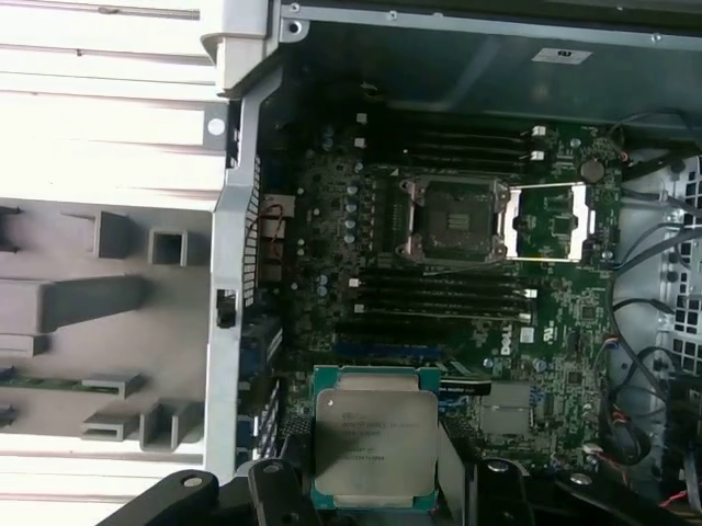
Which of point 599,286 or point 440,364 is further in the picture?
point 599,286

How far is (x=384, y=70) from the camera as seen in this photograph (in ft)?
0.979

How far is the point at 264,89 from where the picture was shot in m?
0.234

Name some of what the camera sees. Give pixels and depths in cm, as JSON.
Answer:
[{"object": "motherboard", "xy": [572, 363], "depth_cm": 38.1}, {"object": "socket", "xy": [454, 219], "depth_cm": 37.2}, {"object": "cpu", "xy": [376, 445], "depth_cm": 14.6}]

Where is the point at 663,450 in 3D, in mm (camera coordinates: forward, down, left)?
(339, 145, -247)

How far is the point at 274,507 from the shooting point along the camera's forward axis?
0.289 feet

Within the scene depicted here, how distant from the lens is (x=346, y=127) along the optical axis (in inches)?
14.53

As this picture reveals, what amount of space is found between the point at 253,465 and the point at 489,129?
0.345 metres

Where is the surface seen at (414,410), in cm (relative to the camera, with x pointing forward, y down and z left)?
(14.6, 4.8, -2.1)

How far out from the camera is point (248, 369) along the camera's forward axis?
0.850 feet

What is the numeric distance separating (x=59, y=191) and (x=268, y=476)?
38.8cm

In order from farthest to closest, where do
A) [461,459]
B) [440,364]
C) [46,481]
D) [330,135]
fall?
[46,481]
[330,135]
[440,364]
[461,459]

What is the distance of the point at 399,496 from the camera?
0.148m

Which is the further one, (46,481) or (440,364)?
(46,481)

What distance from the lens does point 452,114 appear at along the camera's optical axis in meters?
0.371

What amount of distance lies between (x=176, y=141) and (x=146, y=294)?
5.42 inches

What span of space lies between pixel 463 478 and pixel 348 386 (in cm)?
4.9

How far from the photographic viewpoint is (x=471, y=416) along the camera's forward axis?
380 mm
